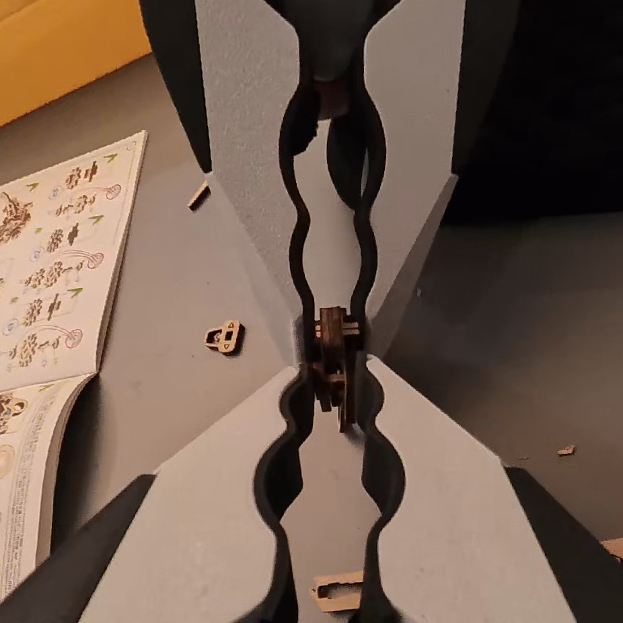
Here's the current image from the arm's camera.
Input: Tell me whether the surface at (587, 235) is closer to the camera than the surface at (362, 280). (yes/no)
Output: No
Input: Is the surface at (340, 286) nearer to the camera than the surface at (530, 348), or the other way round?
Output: surface at (530, 348)
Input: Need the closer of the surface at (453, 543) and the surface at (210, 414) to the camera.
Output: surface at (453, 543)
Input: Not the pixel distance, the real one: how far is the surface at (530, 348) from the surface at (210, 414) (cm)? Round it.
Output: 12
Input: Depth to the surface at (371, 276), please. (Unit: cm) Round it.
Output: 15
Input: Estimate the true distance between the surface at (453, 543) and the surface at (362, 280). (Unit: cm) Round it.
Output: 9
